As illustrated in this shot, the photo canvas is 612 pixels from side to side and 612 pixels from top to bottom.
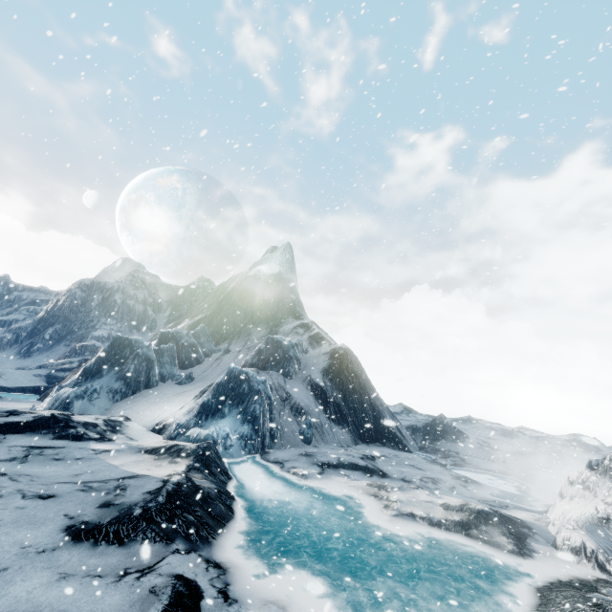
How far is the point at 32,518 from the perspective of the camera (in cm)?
884

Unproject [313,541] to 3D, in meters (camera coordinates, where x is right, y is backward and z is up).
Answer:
(0.26, -11.10, -8.55)

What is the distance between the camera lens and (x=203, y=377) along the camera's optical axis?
114 feet

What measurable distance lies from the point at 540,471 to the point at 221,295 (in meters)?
46.4

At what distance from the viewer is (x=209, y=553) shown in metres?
8.85

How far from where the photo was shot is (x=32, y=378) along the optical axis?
4238 cm

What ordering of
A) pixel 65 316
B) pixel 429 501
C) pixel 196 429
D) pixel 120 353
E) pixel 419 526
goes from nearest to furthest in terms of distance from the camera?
pixel 419 526
pixel 429 501
pixel 196 429
pixel 120 353
pixel 65 316

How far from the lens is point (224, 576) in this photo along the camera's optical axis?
7922mm

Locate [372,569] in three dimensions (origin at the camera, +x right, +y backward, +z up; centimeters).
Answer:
(213, -979, -843)

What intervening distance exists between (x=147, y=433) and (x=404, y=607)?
1999 cm

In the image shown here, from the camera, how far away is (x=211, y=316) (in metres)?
48.0

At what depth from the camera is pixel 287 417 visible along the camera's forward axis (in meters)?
27.7

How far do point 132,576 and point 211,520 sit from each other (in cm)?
362

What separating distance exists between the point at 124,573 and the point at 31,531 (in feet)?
10.7

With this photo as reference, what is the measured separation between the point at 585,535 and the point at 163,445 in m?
20.6

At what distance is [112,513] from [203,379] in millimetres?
25268

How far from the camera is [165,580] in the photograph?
279 inches

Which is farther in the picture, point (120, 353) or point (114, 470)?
point (120, 353)

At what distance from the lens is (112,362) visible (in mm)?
30844

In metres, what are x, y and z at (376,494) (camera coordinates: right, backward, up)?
(3.69, -16.08, -9.92)

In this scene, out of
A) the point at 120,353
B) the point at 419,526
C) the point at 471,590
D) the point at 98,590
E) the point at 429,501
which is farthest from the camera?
the point at 120,353

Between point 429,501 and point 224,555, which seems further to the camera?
point 429,501

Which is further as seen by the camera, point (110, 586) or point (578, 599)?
point (578, 599)
